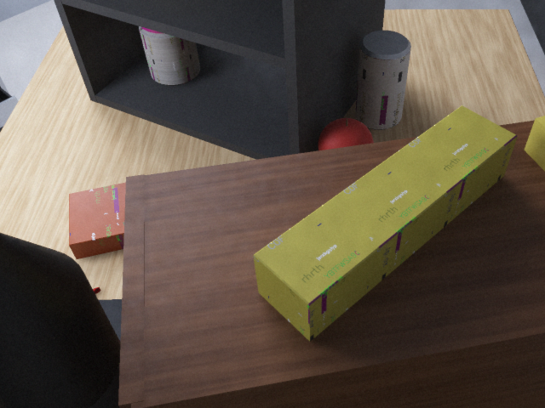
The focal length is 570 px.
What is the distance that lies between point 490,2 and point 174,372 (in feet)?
8.403

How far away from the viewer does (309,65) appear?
65.2 cm

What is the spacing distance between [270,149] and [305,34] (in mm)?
188

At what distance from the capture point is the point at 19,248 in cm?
32.6

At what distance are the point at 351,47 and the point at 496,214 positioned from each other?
43.6 cm

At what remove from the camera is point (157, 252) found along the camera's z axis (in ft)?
1.213

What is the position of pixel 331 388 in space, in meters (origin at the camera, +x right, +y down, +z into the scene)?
(0.033, 0.105, 0.322)

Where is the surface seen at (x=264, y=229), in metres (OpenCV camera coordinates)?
(-0.005, 0.017, 0.377)

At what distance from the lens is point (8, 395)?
0.346 meters

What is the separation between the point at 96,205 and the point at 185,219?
1.116ft

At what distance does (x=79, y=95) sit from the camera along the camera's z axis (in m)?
0.888

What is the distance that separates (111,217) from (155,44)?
0.276 meters

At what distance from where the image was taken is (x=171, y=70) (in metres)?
0.842

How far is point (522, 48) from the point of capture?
0.913 meters

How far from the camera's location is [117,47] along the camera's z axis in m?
0.869

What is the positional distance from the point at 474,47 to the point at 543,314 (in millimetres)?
703

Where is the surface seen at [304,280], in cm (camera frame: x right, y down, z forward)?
(1.7, 4.0, 30.1)

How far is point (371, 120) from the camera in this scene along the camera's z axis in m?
0.782

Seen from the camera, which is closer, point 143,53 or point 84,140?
point 84,140
